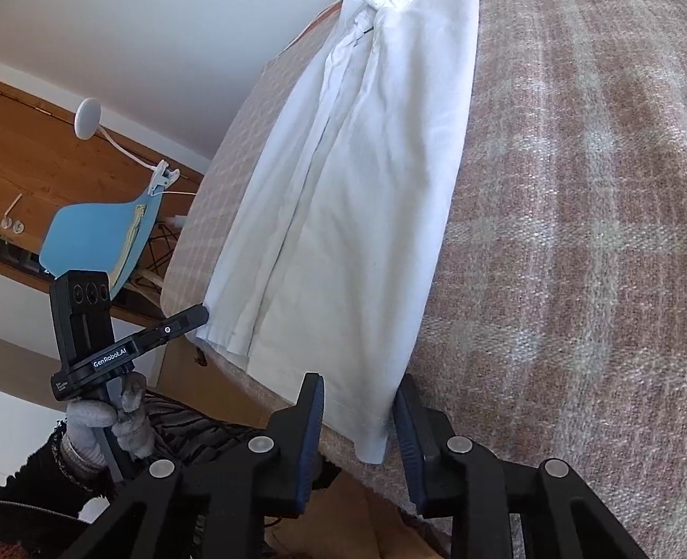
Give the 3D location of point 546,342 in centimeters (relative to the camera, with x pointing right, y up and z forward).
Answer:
(6.2, -1.9, 8.6)

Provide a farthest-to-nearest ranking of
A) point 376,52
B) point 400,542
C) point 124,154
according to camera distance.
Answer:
1. point 124,154
2. point 400,542
3. point 376,52

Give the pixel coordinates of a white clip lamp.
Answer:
[87,118]

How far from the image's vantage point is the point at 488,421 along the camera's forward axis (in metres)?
0.090

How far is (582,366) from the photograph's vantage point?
2.92 inches

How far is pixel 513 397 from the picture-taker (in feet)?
0.285

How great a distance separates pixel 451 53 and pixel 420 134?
0.060m

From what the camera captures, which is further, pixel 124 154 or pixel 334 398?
pixel 124 154

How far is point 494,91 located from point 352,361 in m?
0.141

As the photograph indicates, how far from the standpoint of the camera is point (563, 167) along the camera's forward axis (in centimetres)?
9.4

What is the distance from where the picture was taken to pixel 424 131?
0.139 metres

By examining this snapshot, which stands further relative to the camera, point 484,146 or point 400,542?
point 400,542

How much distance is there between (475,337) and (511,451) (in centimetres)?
4.0

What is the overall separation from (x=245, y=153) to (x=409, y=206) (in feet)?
0.971

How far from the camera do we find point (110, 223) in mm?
971

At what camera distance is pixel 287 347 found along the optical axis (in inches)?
6.85

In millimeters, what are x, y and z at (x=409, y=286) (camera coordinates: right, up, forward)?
(25, -2, 124)

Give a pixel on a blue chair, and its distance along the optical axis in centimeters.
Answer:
(92, 235), 93.2 centimeters

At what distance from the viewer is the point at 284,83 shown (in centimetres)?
39.2
